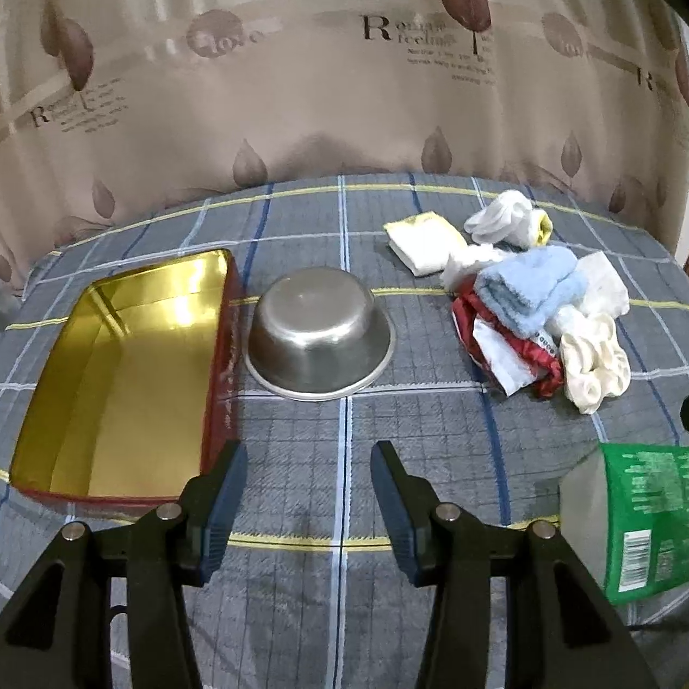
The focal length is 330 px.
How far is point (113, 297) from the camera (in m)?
0.33
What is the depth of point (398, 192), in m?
0.42
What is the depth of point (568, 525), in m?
0.14
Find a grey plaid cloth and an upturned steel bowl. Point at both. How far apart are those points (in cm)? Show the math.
Grey plaid cloth: at (314, 472), depth ≈ 20.6 cm
Upturned steel bowl: at (320, 334), depth ≈ 23.1 cm
Difference across the image ≈ 9.0 cm
Depth difference = 23.1 − 20.6 = 2.5 cm
Total distance = √(difference across the image² + depth difference²) = √(9.0² + 2.5²) = 9.3 cm
